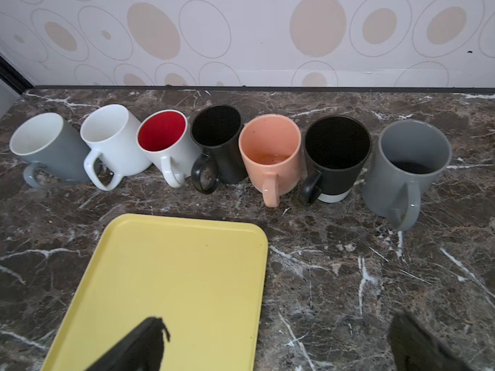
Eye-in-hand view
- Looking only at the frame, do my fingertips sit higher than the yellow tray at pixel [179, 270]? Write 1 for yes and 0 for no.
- 0.
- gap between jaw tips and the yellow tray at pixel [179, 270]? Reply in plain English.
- Estimated at 302 mm.
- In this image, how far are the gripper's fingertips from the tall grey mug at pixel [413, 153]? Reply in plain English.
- roughly 311 mm
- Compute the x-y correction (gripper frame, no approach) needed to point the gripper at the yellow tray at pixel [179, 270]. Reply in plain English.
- It's 142 mm left and 169 mm down.
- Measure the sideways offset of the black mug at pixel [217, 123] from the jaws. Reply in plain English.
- My estimate is 95 mm left.
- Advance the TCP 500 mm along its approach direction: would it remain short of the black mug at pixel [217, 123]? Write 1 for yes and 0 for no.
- 0
